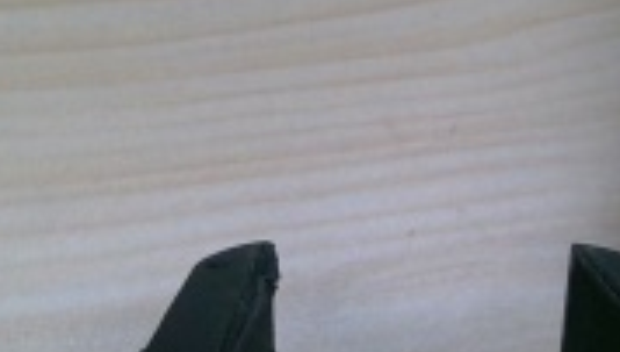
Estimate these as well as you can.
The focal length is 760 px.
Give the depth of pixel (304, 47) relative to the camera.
~17.1 centimetres

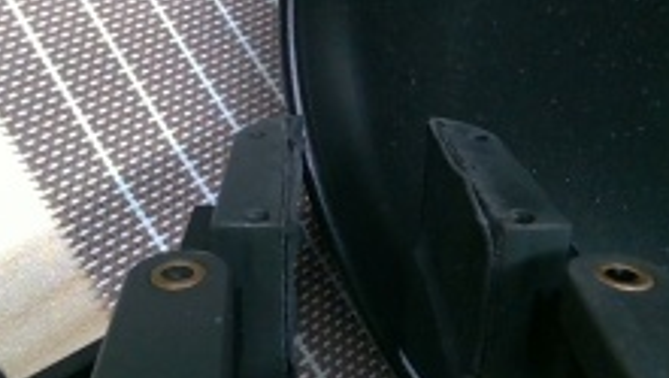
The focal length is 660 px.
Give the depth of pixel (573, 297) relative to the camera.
~6.8 centimetres

